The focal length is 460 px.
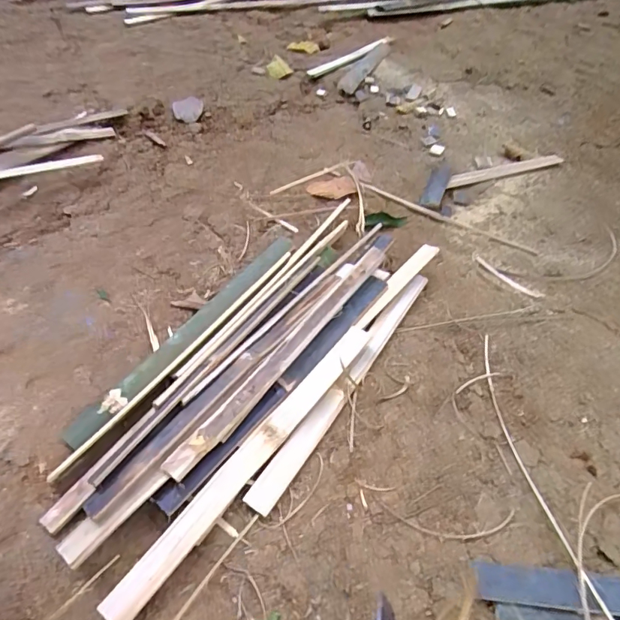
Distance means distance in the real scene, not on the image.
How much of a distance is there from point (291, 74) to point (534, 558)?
1.077 m

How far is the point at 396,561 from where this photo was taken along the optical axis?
0.458 meters

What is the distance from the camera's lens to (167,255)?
0.722 meters

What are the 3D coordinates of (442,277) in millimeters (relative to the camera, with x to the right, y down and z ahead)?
(209, -51, 718)

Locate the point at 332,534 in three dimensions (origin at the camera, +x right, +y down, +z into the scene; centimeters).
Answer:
(2.3, 23.2, 47.3)

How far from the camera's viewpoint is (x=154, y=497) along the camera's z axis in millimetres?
476

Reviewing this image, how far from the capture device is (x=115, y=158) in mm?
923

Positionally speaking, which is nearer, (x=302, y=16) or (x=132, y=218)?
(x=132, y=218)

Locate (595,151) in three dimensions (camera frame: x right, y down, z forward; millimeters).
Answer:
(582, -322, 930)

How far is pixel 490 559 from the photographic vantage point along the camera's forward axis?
0.457 metres

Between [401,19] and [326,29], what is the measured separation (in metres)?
0.248

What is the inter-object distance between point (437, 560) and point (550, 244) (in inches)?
21.86

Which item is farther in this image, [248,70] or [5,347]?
[248,70]

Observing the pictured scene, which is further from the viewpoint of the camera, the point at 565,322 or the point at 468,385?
the point at 565,322

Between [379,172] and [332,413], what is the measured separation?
20.33 inches

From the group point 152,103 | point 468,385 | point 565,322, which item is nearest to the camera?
point 468,385

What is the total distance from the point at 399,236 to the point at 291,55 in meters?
0.759

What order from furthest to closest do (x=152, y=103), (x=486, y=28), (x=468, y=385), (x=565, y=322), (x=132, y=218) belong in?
(x=486, y=28)
(x=152, y=103)
(x=132, y=218)
(x=565, y=322)
(x=468, y=385)

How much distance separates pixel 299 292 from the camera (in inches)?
24.34

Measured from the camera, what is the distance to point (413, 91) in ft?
3.465

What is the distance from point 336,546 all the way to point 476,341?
33.3 cm

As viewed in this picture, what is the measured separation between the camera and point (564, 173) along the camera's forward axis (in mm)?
892

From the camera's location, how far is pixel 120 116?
96.1 centimetres
